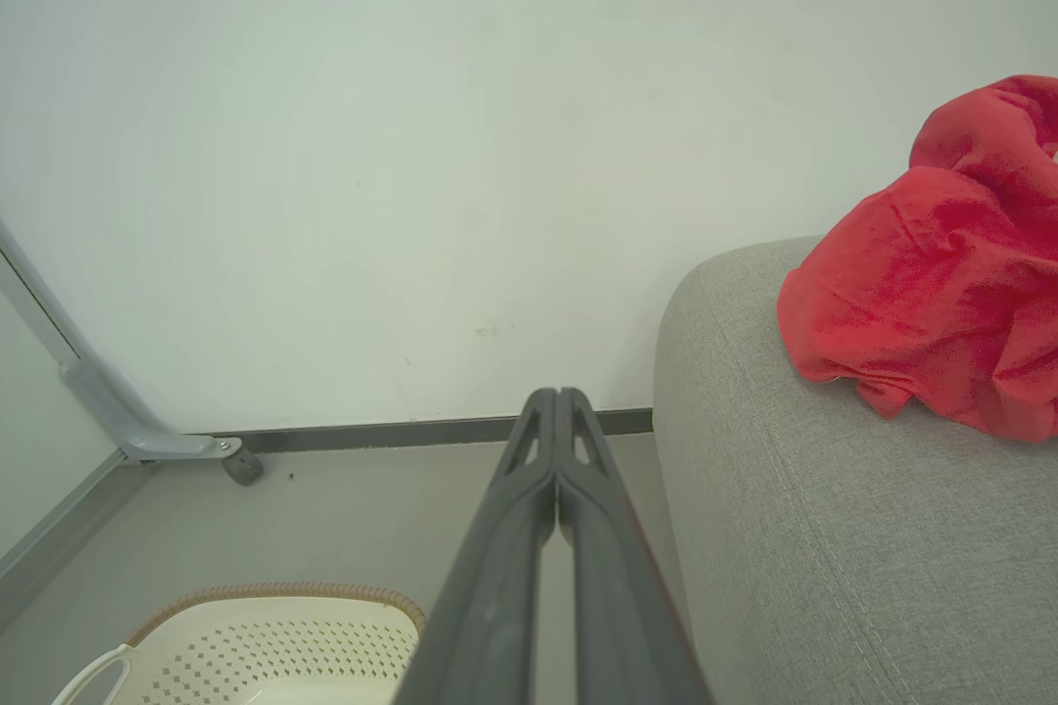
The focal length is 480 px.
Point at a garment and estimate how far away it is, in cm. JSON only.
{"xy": [995, 295], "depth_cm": 21.3}
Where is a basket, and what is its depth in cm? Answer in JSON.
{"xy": [268, 642], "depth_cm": 48.5}
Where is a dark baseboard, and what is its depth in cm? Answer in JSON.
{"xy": [621, 422], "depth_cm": 76.1}
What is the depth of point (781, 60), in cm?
46.8
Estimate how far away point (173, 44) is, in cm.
47.9
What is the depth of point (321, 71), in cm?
49.2
